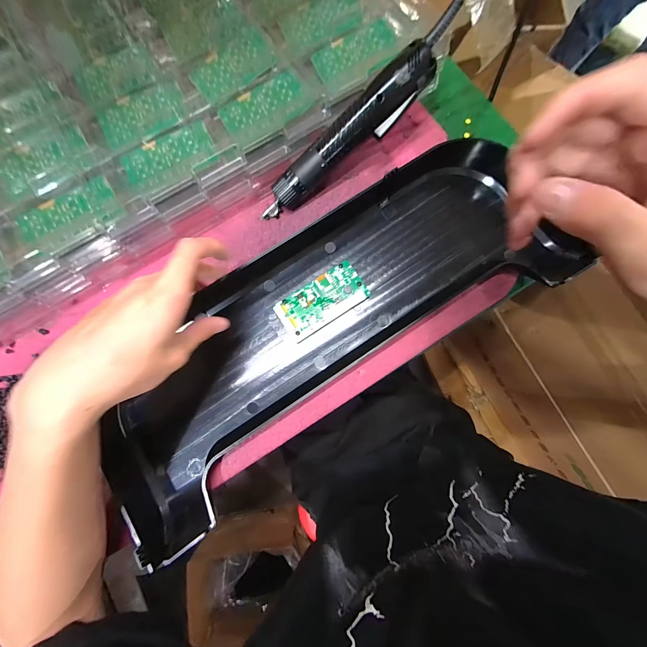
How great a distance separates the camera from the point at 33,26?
33.9cm

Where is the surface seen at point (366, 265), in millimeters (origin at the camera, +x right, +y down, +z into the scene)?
(48, -65, 327)

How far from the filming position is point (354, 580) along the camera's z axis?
30.0cm

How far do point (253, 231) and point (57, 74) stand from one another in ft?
0.91

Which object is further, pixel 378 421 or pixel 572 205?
pixel 378 421

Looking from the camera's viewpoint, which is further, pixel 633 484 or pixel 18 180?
pixel 633 484

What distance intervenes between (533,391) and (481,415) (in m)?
0.25

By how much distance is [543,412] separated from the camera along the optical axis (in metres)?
0.59

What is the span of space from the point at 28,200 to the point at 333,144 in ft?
1.03

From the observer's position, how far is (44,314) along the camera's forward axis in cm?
31.6

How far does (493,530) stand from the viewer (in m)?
0.28

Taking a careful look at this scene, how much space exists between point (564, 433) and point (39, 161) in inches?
35.25

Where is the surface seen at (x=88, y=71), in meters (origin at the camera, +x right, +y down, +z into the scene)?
(-0.267, -0.285, 0.331)

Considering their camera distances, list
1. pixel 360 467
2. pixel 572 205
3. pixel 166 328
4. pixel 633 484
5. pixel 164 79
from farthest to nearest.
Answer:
pixel 633 484, pixel 360 467, pixel 164 79, pixel 166 328, pixel 572 205

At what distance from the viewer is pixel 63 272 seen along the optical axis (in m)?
0.29

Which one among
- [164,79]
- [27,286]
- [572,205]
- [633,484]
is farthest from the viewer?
[633,484]

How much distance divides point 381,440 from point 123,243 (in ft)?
1.37

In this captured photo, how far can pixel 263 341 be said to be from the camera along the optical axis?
12.16 inches

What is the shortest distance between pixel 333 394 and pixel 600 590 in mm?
221

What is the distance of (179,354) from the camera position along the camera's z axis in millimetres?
214

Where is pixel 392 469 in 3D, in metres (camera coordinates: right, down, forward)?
(0.098, 0.206, 0.413)

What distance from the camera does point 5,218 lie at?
29.4 centimetres

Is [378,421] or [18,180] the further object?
[378,421]
